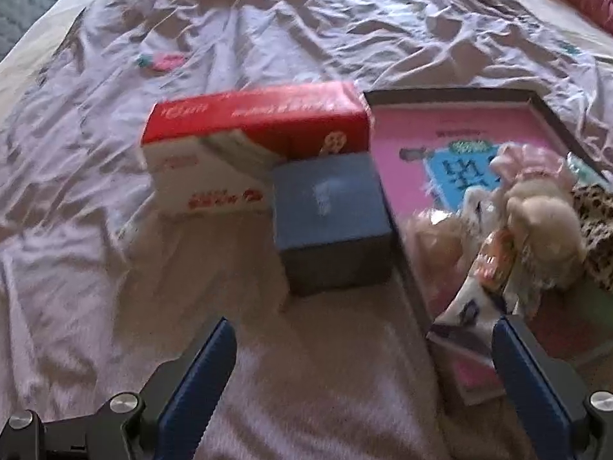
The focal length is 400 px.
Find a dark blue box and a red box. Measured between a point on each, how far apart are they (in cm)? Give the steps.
Dark blue box: pixel (332, 227), depth ≈ 25.0 cm
Red box: pixel (210, 152), depth ≈ 27.0 cm
Gap in the image plane ≈ 10.6 cm
Depth gap = 27.0 − 25.0 = 2.0 cm
Total distance = √(gap in the image plane² + depth gap²) = √(10.6² + 2.0²) = 10.8 cm
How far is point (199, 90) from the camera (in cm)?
43.4
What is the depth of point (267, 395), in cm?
22.4
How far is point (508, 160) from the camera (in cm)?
24.4
